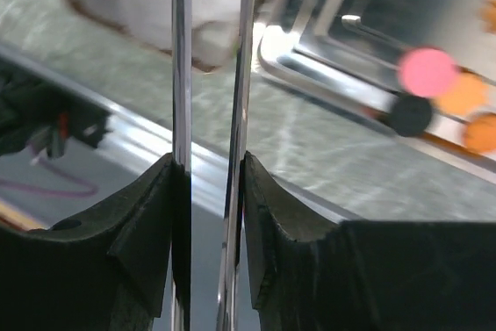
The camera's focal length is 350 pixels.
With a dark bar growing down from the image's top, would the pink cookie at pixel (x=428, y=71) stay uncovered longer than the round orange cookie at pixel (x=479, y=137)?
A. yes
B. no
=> B
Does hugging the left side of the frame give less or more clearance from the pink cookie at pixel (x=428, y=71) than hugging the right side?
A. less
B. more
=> B
